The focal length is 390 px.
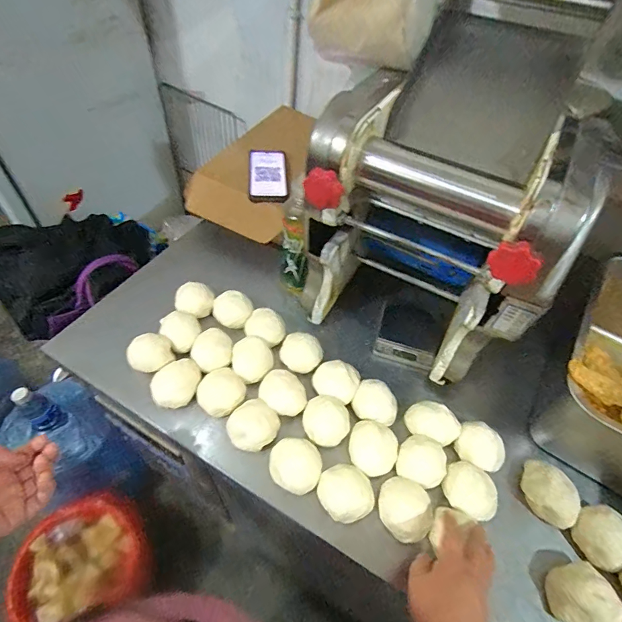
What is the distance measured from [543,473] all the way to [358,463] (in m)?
0.25

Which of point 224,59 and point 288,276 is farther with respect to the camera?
point 224,59

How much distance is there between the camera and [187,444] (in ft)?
1.82

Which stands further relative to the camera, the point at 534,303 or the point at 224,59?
the point at 224,59

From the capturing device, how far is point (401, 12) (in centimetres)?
45.0

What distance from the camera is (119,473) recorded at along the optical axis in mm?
1076

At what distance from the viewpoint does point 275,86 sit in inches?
43.79

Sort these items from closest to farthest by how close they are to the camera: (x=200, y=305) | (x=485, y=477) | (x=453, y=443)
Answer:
(x=485, y=477)
(x=453, y=443)
(x=200, y=305)

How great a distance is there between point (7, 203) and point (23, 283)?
2.850ft

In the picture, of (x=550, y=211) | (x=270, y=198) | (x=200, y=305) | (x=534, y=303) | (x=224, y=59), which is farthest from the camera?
(x=224, y=59)

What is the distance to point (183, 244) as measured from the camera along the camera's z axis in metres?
0.80

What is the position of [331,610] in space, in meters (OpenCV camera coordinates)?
(0.053, 0.773, 0.995)

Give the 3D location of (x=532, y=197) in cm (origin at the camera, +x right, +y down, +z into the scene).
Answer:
(20.9, -10.7, 36.3)

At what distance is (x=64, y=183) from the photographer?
4.953ft

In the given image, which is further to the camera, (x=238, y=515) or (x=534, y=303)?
(x=238, y=515)

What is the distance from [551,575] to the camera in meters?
0.47

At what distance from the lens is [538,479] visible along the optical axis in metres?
0.52

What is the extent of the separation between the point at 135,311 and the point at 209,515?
77.3 cm

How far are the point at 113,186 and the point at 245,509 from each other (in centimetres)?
134.3

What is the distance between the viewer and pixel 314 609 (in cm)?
100.9

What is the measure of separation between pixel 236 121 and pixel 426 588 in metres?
1.24

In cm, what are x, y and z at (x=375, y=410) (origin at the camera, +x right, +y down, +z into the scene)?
(9.4, 14.6, 56.7)

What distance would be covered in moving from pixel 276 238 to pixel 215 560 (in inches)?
37.74
